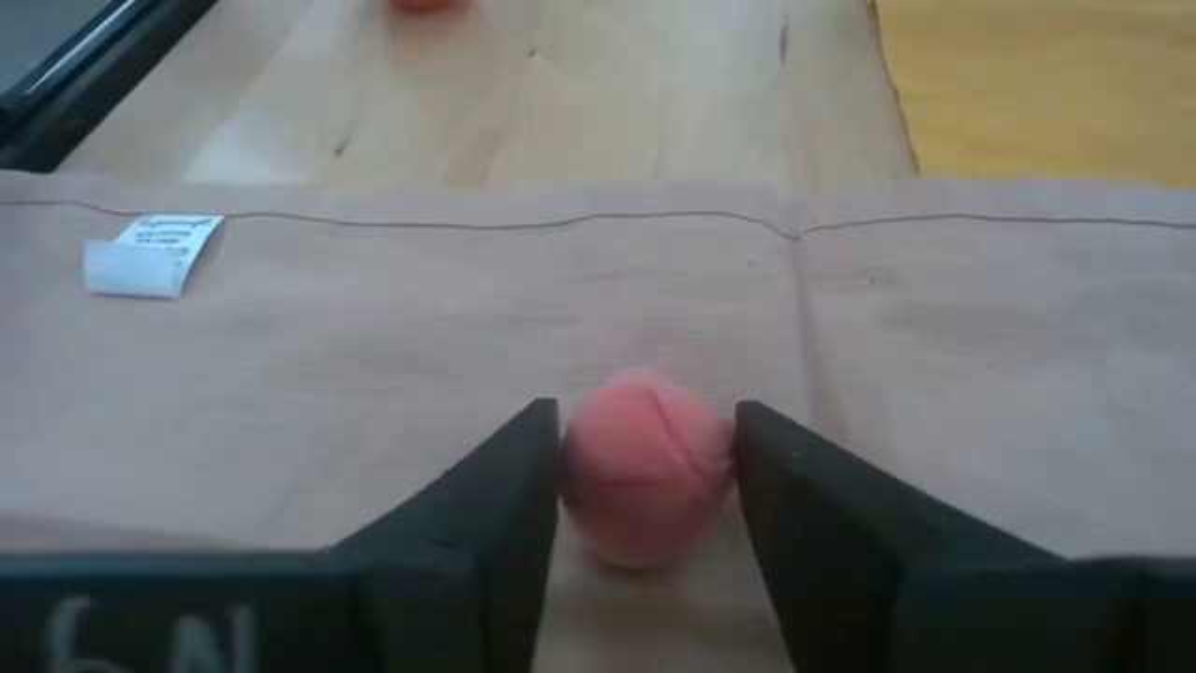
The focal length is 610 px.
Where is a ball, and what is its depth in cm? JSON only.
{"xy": [645, 458], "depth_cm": 9.3}
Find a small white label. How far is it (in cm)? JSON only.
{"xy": [135, 264], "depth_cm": 15.8}
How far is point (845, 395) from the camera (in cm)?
12.8
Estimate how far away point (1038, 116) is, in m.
0.175
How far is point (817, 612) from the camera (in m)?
0.079
